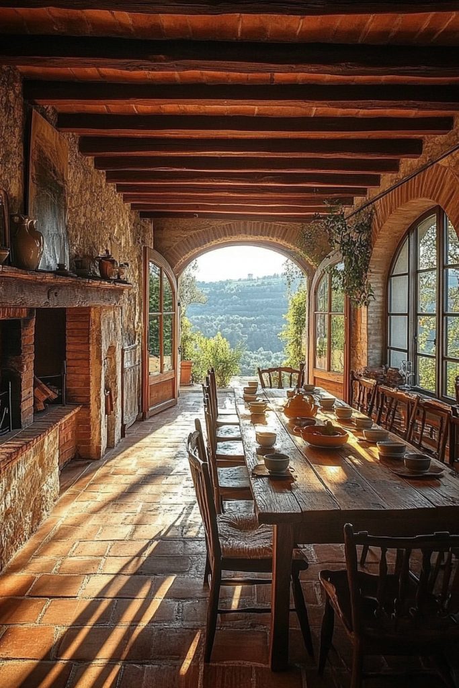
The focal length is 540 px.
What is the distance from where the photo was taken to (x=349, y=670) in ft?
6.84

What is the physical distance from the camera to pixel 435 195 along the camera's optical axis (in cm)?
414

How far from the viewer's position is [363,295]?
6012mm

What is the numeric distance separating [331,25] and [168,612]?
2968 millimetres

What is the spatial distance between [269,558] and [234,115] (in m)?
3.09

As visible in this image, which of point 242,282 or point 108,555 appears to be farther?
point 242,282

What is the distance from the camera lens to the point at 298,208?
688 centimetres

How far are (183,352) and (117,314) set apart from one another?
5175mm

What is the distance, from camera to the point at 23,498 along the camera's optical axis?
3.25 meters

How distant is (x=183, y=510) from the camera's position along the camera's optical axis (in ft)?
12.5

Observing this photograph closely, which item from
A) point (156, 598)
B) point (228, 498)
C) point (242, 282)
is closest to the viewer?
point (156, 598)

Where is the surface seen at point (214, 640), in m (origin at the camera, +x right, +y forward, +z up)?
(-0.06, 2.30, -1.28)

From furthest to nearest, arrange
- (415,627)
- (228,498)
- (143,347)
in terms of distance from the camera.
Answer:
(143,347), (228,498), (415,627)

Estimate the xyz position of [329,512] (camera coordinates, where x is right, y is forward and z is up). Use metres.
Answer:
(0.37, 1.99, -0.62)

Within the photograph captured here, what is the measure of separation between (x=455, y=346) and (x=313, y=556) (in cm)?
235

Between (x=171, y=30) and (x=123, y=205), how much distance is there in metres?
3.70

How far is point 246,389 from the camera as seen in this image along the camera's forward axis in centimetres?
484

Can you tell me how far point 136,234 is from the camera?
704cm

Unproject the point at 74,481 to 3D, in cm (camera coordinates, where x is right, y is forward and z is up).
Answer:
(-130, 447, -115)

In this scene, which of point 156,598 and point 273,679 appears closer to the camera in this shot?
point 273,679

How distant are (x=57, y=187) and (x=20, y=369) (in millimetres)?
1390

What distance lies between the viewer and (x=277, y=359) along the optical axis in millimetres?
16531

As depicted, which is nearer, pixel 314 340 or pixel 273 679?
pixel 273 679
